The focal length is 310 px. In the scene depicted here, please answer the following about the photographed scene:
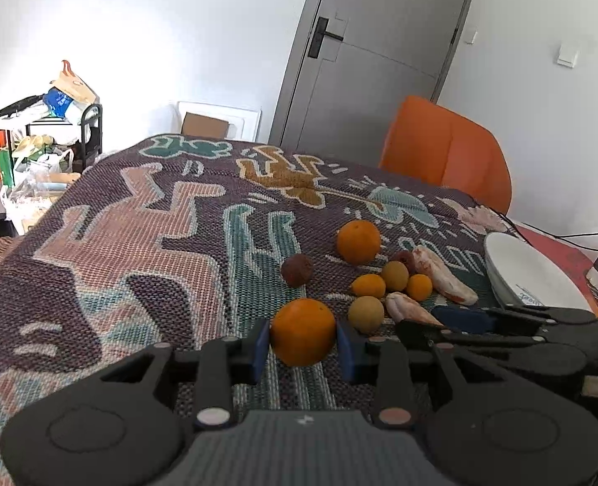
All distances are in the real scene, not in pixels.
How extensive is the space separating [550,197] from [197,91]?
168.7 centimetres

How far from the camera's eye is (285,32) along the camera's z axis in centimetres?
131.2

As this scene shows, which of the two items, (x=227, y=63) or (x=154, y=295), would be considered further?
(x=227, y=63)

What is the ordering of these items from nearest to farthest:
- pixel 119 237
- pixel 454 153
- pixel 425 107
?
pixel 119 237, pixel 425 107, pixel 454 153

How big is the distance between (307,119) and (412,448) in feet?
5.605

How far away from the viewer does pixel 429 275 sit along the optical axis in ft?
0.920

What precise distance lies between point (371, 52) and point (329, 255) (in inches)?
61.81

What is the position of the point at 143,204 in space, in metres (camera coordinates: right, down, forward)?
(-0.151, -0.038, 0.274)

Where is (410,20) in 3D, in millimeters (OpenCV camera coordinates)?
(602, -1230, 1296)

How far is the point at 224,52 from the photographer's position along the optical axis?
1338 millimetres

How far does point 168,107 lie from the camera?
1334 millimetres

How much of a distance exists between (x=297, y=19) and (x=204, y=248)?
5.048ft

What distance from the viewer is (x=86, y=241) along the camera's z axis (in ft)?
0.684

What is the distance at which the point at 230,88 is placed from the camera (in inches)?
57.20

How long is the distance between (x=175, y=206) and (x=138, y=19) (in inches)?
62.85

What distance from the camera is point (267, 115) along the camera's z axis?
1.564m

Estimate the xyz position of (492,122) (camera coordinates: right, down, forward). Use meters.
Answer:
(0.886, -0.566, 1.147)

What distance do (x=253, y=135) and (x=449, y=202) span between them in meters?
1.303

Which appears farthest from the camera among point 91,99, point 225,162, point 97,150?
point 97,150

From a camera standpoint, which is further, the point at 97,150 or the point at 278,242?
the point at 97,150

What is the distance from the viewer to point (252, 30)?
1.287m

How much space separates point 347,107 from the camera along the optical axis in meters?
1.583

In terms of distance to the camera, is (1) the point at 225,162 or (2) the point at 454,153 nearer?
(1) the point at 225,162
